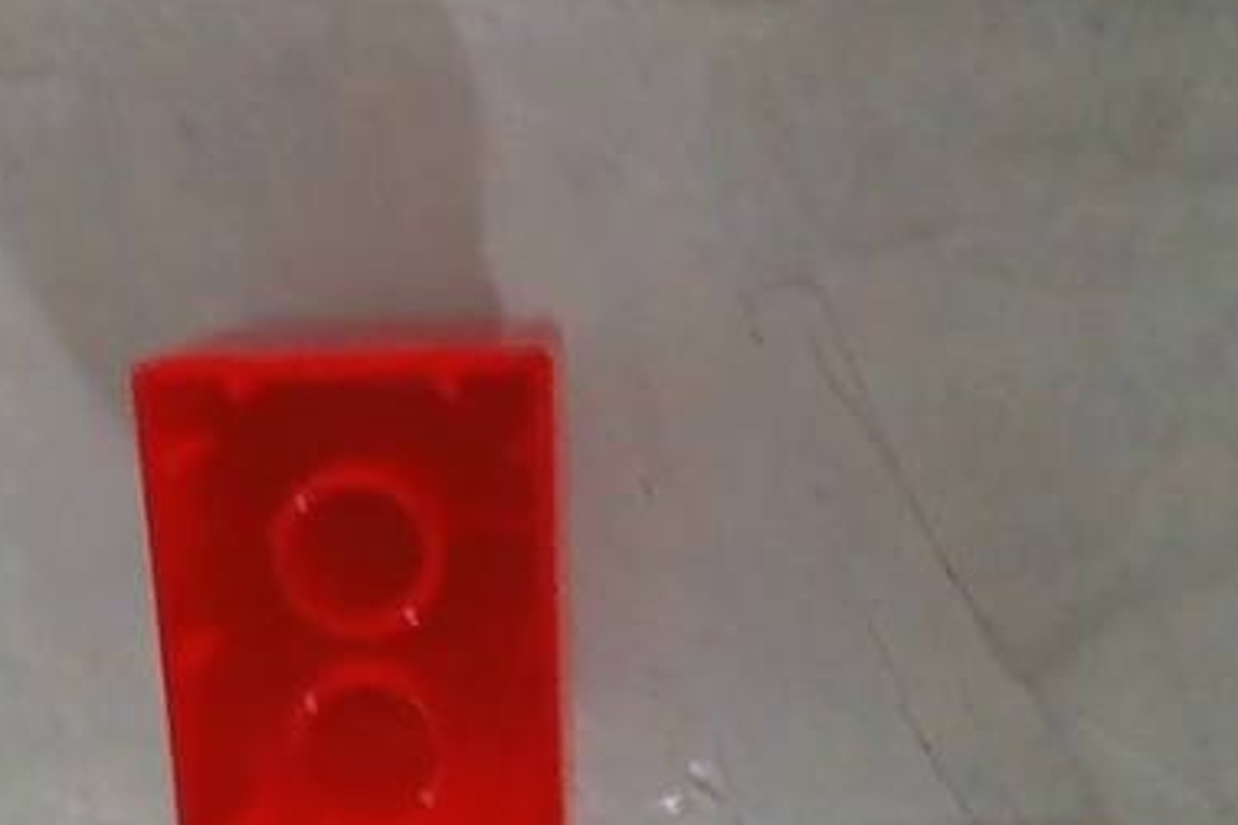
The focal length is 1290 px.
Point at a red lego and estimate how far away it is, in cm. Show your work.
Location: (352, 499)
Edges: (161, 648), (557, 638)
Apparent size = sqrt((557 - 161)^2 + (648 - 638)^2) = 396 px
True size: about 3.1 cm
Distance from the camera = focal length * true size / apparent size = 1290 * 3.1 / 396 = 10.1 cm
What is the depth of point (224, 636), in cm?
10.2
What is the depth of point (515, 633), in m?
0.099
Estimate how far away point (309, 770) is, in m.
0.104
